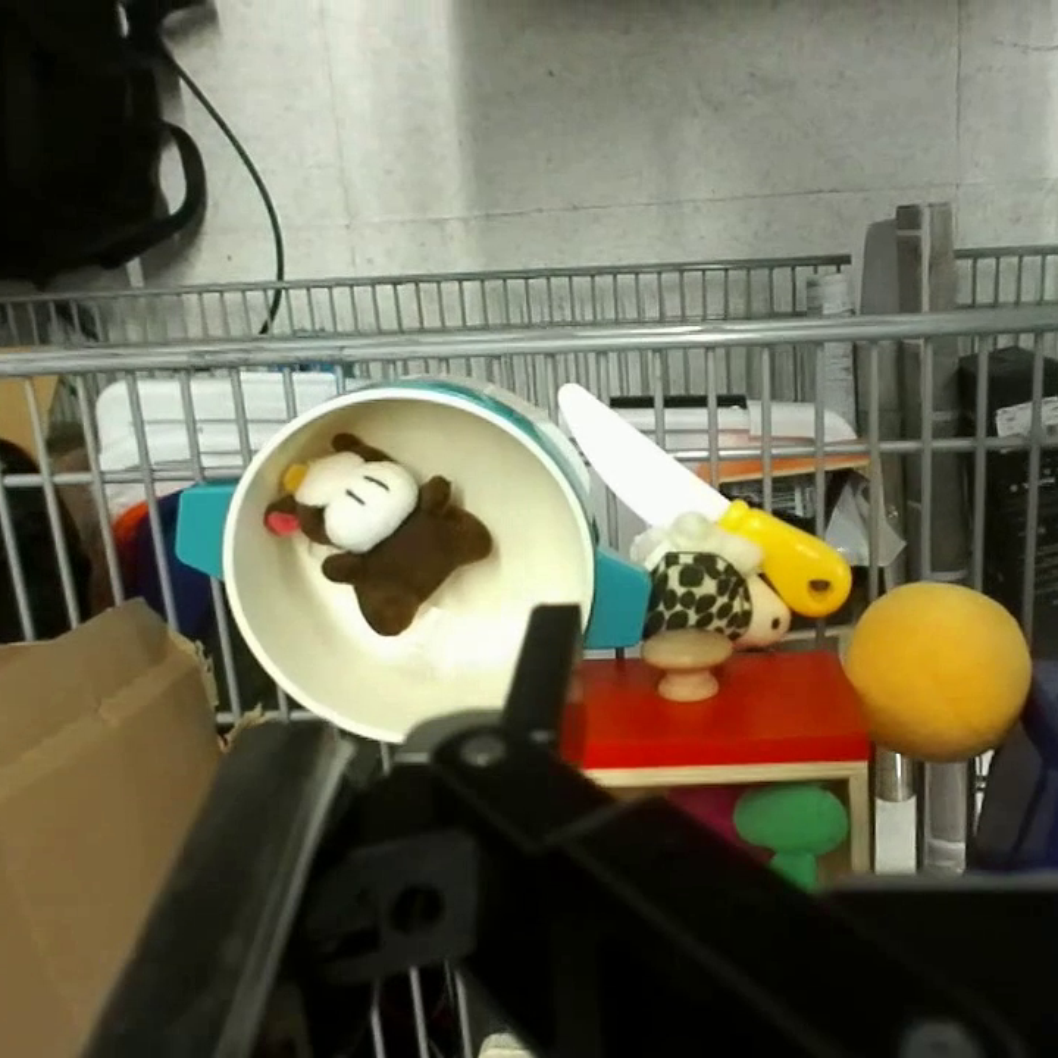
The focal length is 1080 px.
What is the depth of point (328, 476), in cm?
37.7
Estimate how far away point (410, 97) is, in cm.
108.1
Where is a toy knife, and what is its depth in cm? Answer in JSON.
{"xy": [653, 482], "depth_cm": 40.8}
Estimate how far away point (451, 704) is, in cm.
39.0
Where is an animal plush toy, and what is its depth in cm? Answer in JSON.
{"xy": [425, 538], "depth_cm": 38.7}
